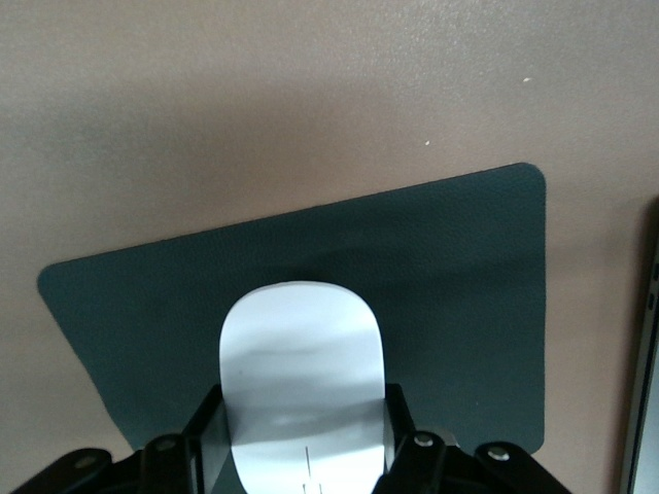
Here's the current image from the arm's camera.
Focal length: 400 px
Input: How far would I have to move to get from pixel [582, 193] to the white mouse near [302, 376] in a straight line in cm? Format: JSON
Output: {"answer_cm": 13.2}
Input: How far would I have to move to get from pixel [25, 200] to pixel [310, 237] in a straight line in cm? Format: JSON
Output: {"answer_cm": 10.8}
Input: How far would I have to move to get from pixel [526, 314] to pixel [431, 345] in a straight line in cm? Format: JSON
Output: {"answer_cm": 4.5}
